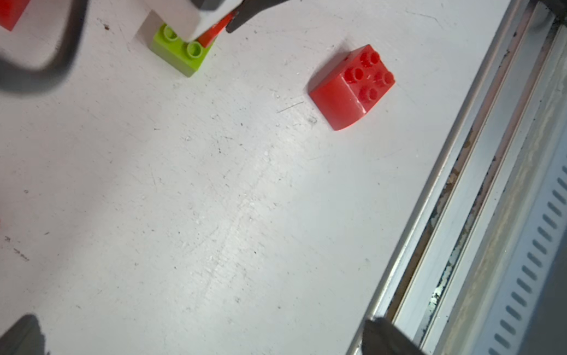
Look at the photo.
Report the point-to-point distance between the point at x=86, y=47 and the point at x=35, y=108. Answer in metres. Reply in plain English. About 0.044 m.
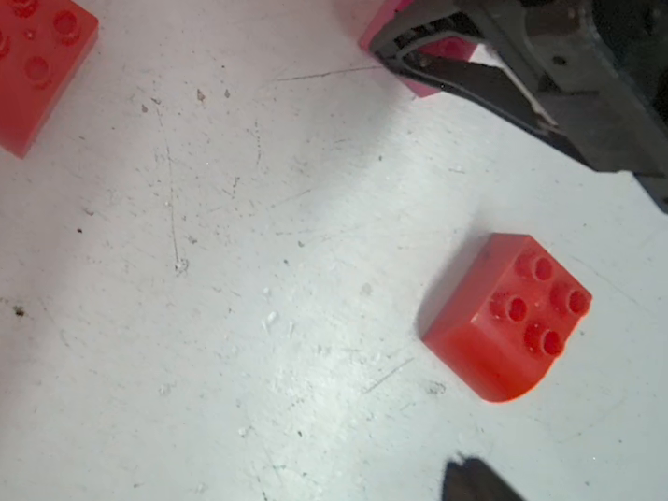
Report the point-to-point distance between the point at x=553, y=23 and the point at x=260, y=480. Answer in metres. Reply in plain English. About 0.163 m.
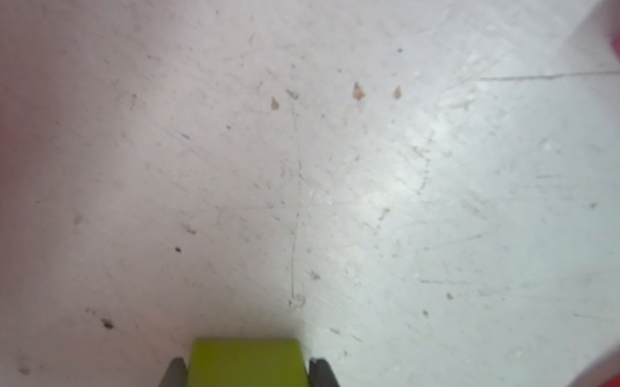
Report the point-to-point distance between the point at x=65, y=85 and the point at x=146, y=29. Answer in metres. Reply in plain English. About 0.024 m.
